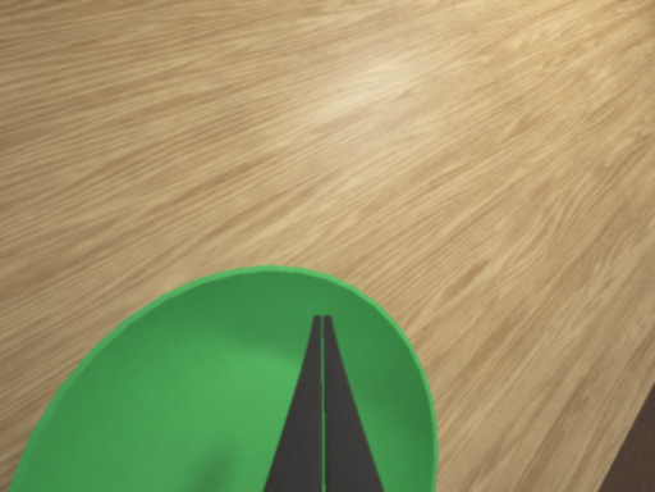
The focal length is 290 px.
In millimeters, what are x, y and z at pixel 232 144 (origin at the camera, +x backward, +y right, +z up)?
(-190, -63, 67)

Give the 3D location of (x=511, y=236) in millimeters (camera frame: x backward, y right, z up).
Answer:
(-265, 169, 9)

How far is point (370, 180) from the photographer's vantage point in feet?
0.729

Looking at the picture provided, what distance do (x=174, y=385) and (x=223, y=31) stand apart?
227mm

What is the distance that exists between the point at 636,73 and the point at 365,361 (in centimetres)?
55.5

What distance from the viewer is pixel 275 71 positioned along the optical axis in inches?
8.22

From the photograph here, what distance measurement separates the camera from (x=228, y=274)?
14.1cm

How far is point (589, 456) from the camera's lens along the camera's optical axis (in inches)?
10.09

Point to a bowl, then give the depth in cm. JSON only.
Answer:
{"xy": [228, 390], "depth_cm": 16.3}

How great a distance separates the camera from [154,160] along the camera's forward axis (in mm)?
172

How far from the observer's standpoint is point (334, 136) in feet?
0.713

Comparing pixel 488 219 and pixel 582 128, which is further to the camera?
pixel 582 128

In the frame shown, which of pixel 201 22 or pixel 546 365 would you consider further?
pixel 546 365

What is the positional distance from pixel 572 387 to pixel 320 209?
11.11 inches

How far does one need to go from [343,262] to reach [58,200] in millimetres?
167

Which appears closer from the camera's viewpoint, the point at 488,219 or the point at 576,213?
the point at 488,219

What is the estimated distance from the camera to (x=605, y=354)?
0.936 ft

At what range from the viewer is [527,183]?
28.5 centimetres
